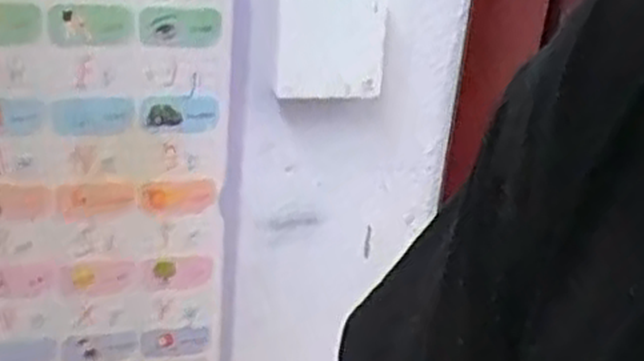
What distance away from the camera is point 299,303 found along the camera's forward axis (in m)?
0.812

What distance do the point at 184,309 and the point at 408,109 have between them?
264 mm

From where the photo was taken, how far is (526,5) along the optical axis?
0.727 meters

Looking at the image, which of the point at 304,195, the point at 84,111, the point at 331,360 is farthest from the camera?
the point at 331,360

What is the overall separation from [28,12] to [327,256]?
0.327 metres

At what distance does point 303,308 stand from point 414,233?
0.123m

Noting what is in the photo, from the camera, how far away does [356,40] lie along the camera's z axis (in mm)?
699

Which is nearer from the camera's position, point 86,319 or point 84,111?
point 84,111

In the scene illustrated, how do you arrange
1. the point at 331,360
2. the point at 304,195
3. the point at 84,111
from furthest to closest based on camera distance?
the point at 331,360 → the point at 304,195 → the point at 84,111

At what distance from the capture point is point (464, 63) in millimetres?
736

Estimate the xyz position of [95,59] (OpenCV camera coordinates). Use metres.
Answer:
(-0.165, -0.088, 0.647)

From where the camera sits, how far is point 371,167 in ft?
2.510

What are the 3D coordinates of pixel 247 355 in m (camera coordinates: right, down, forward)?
(-0.069, 0.161, 0.819)

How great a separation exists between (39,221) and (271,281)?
0.679ft

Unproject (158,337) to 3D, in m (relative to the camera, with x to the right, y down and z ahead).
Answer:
(-0.145, 0.140, 0.789)

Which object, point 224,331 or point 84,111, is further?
point 224,331

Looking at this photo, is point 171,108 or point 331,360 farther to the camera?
point 331,360

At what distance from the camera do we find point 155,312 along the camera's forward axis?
780 mm

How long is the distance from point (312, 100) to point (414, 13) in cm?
10.8

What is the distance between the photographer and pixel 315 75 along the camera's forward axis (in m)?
0.700

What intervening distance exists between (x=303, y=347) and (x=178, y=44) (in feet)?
1.021

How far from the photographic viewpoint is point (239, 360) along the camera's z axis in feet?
2.687

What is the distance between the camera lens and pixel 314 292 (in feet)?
2.663
